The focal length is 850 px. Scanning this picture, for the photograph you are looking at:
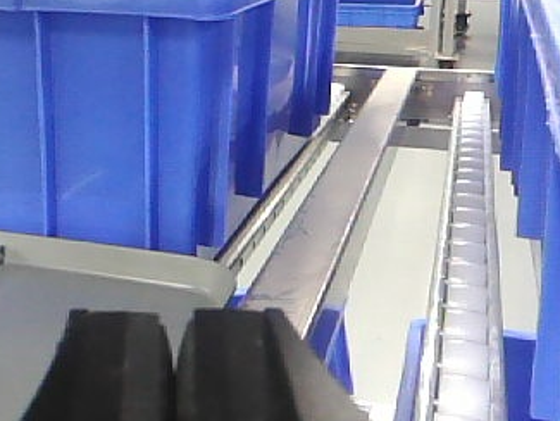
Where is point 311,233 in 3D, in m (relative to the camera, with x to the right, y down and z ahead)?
(0.018, 0.014, 0.517)

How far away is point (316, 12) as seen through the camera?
76.6 centimetres

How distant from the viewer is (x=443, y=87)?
1.096 metres

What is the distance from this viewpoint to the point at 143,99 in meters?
0.455

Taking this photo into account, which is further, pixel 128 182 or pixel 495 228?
pixel 495 228

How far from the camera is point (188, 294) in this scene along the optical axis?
0.465 m

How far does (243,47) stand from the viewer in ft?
1.710

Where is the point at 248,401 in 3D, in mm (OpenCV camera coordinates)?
(-3, 20, 94)

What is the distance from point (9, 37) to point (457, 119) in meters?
0.613

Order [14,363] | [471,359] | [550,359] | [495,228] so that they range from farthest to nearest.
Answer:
[495,228], [471,359], [14,363], [550,359]

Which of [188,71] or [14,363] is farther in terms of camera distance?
[188,71]

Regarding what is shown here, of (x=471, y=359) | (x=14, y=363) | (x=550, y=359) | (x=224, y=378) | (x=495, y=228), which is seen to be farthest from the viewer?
(x=495, y=228)

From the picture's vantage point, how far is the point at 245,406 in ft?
0.304

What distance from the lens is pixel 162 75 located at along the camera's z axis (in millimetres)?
453

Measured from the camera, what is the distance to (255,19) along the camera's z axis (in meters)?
0.541

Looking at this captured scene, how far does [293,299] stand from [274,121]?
0.255 meters

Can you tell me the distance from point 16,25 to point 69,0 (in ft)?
0.134

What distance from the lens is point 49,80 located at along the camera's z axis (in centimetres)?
46.7

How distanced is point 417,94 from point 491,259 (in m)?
0.541

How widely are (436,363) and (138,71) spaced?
0.701 feet

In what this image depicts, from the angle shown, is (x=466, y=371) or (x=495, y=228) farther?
(x=495, y=228)

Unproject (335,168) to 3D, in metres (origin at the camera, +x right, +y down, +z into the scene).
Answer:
(0.041, -0.032, 0.645)
